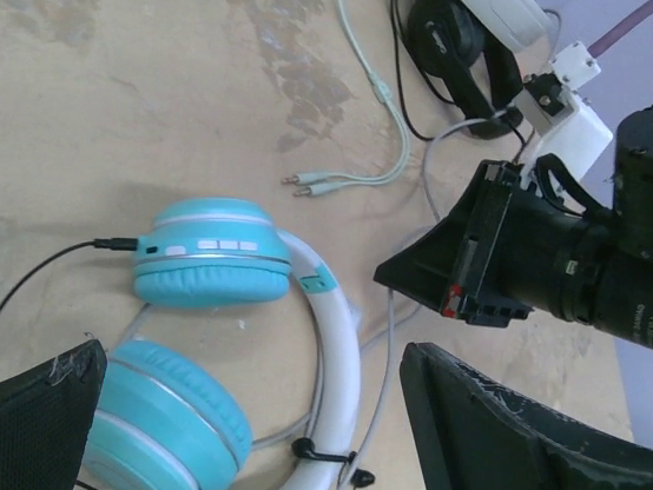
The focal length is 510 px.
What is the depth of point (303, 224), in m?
0.394
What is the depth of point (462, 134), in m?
0.569
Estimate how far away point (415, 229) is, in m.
0.481
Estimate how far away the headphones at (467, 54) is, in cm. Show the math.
Real span ≈ 6.9 cm
Opposite edges: (438, 77), (492, 35)
Span in the image = √((492 − 438)² + (77 − 35)²) = 68 px
Depth = focal length × real span / span in the image = 510 × 6.9 / 68 = 51.8 cm
